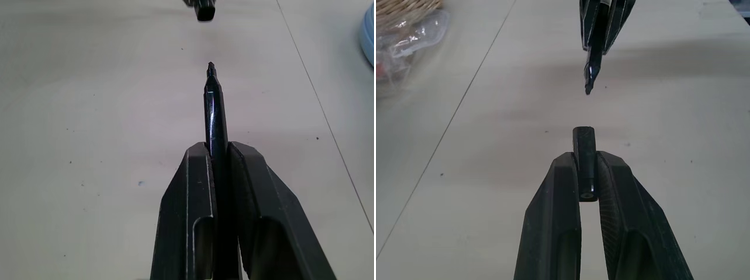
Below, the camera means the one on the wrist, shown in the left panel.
1. distance camera the marker @ (214, 110)
10.0 centimeters.
2. Looking at this photo, is the point at (137, 192) or the point at (190, 153) farther from where the picture was taken?
The point at (137, 192).
3. For the point at (209, 100) and the point at (293, 211), which is farther from the camera?
The point at (209, 100).
4. depth of the point at (335, 150)
25.1 centimeters.
5. what depth is the point at (128, 173) at
19.1 centimeters.
6. Where along the depth axis is the point at (312, 111), counting from the camera?
27.1 centimeters.
7. Between the point at (312, 111) and the marker @ (214, 110), what's the distance?
22.1 centimeters.
8. Now find how far the point at (335, 150) is from the point at (293, 211).
23.6 centimeters.
